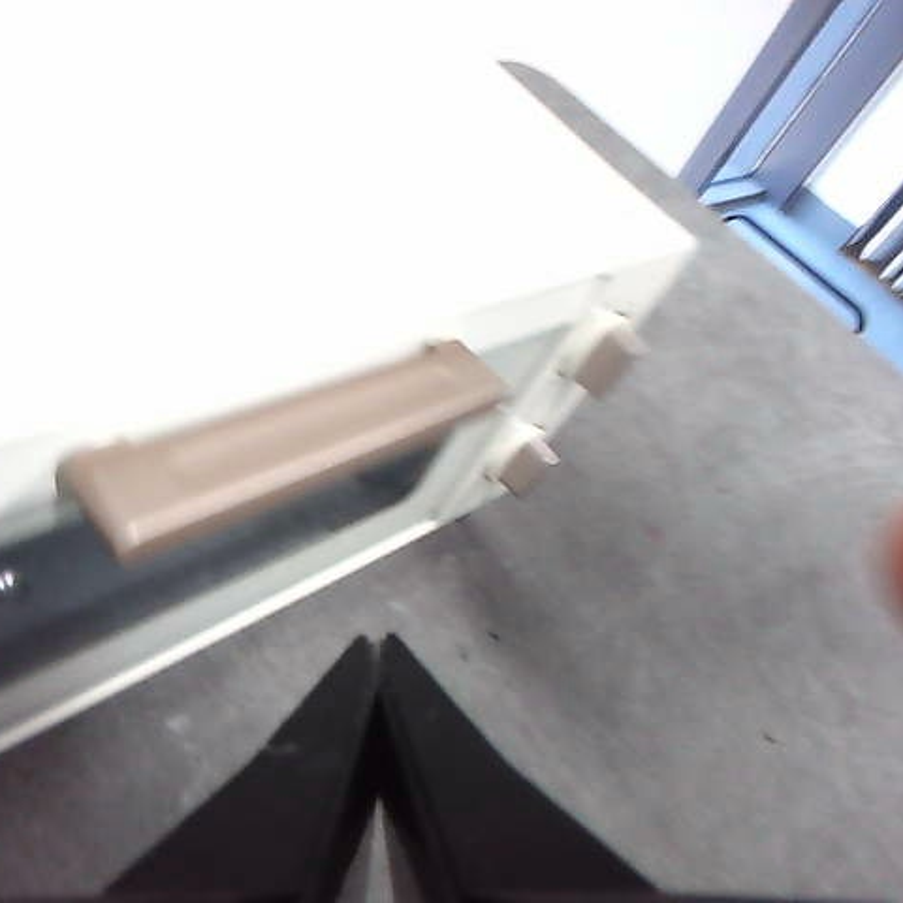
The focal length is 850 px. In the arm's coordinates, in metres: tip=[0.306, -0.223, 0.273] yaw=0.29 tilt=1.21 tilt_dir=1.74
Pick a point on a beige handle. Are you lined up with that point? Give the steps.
Beige handle: at (153, 493)
Spot straight below the gripper: (312, 786)
Gap right in the picture ≈ -0.039 m
Gap up in the picture ≈ 0.065 m
Picture right, in the arm's axes = (cos(yaw), sin(yaw)) = (cos(0.29), sin(0.29)) = (0.958, 0.286)
Picture up, in the arm's axes = (-sin(yaw), cos(yaw)) = (-0.286, 0.958)
Move = gap right × picture right + gap up × picture up = -0.039 × (0.958, 0.286) + 0.065 × (-0.286, 0.958) = (-0.056, 0.051) m
New position = tip + move = (0.306, -0.223) + (-0.056, 0.051) = (0.250, -0.172) m
Distance to move = √((-0.056)² + 0.051²) = 0.076 m
Lined up (within 0.02 m)? 0.076 ≥ 0.02, so no
